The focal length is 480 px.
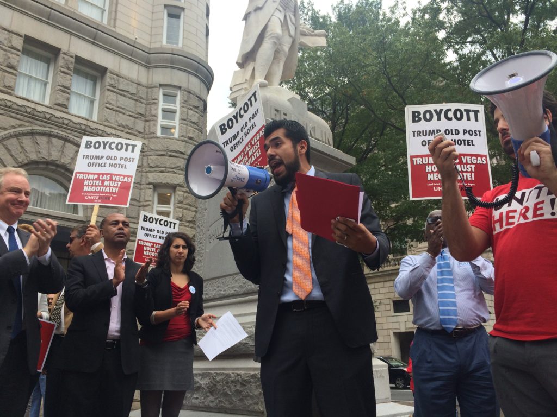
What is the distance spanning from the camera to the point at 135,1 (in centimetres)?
1684

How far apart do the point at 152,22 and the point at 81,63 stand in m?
3.38

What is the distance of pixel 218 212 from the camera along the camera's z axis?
222 inches

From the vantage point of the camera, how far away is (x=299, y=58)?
1769 centimetres

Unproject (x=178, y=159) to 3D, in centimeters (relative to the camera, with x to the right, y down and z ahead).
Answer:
(-322, -159, 1563)

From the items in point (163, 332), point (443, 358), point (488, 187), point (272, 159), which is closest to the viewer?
point (272, 159)

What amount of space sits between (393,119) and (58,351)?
1390 cm

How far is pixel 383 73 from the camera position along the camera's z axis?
14.8 metres

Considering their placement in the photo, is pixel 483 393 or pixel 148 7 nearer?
pixel 483 393

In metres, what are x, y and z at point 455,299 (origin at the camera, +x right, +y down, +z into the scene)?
(1.28, 0.66, 3.49)

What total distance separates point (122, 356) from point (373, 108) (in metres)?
13.4

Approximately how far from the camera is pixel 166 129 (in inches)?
632

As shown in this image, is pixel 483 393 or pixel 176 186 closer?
pixel 483 393

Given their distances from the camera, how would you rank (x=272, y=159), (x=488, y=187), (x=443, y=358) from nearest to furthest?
(x=272, y=159)
(x=443, y=358)
(x=488, y=187)

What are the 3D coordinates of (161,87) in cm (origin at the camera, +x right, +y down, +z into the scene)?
(-396, -411, 1644)

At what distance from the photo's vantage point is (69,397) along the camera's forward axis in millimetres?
3289

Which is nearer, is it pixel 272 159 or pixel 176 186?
pixel 272 159

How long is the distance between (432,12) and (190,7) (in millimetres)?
8616

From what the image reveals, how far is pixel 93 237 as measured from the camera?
4004mm

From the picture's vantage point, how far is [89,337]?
344 centimetres

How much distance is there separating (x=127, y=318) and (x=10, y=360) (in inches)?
33.8

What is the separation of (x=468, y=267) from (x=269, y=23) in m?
4.93

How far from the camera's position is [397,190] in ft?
48.9
